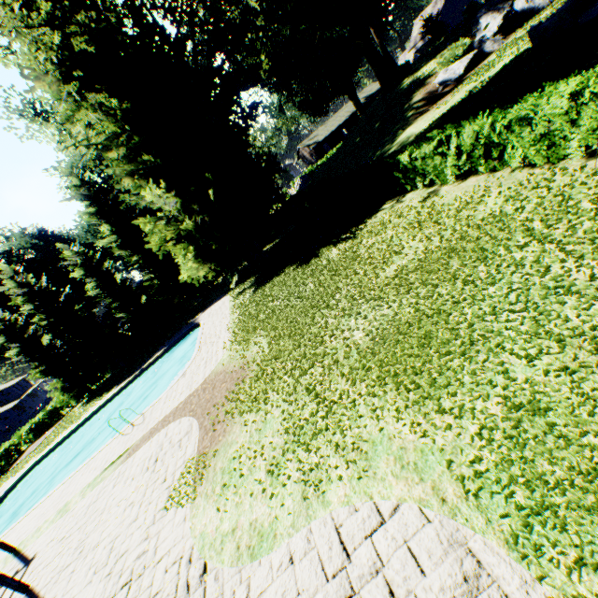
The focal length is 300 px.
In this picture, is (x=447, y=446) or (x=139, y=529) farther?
(x=139, y=529)

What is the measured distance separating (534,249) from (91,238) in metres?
43.4

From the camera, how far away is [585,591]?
261cm

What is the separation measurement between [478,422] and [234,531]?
4803 millimetres

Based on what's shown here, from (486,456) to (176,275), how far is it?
30.3 metres

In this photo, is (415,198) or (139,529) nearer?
(139,529)

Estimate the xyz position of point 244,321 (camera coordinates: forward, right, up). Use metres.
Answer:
(15.37, -2.81, -1.18)

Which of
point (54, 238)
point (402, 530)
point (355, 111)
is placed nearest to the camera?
point (402, 530)

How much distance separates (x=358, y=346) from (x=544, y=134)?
363 inches

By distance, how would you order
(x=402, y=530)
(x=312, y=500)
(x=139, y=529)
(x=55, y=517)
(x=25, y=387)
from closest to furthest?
(x=402, y=530)
(x=312, y=500)
(x=139, y=529)
(x=55, y=517)
(x=25, y=387)

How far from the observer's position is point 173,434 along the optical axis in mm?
10672

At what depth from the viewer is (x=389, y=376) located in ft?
19.6

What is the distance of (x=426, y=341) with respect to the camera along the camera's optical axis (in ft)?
19.8

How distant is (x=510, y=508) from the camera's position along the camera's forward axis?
11.0 feet

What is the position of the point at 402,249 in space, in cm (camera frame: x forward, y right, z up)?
(991, 342, 166)

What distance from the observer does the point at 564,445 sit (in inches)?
134

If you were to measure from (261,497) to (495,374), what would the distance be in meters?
4.80

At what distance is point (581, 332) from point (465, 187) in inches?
308

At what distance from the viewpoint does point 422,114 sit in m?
22.9

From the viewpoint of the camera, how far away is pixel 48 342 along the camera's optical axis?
29.9m

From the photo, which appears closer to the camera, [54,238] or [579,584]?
[579,584]

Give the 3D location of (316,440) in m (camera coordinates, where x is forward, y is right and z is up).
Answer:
(5.91, 0.34, -2.80)

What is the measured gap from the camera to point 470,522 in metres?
3.48
